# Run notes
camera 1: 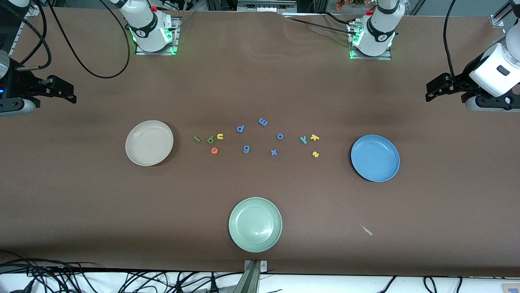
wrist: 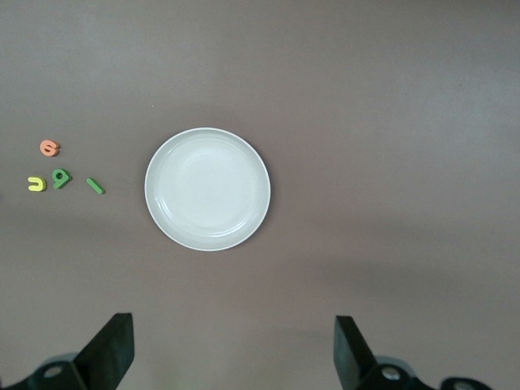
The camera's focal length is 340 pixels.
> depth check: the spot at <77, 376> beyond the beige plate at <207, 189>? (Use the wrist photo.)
no
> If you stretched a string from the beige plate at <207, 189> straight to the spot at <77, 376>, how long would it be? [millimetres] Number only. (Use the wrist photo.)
469
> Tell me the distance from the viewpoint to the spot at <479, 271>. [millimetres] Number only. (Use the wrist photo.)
594
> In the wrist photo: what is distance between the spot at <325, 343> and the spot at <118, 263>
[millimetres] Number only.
400
